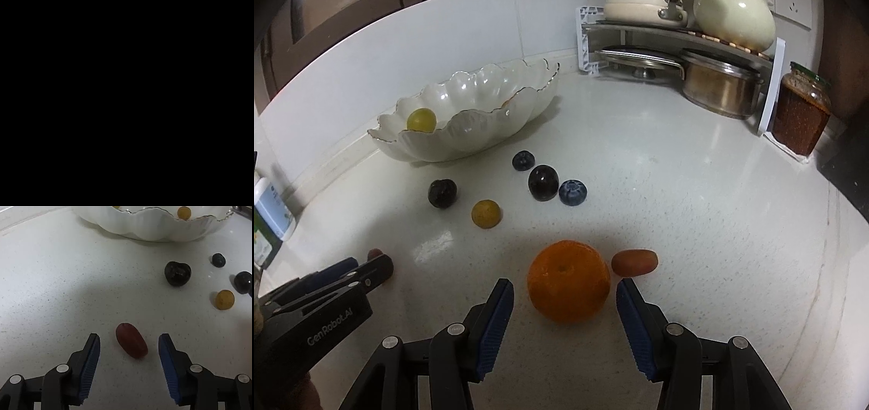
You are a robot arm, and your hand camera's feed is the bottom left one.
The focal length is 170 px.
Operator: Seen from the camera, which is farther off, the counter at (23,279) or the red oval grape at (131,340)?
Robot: The counter.
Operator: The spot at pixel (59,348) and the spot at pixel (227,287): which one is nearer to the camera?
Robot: The spot at pixel (59,348).
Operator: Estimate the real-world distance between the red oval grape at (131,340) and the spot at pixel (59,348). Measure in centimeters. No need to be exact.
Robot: Around 6 cm.
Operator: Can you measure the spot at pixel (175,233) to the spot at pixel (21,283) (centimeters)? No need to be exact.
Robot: Around 20 cm.
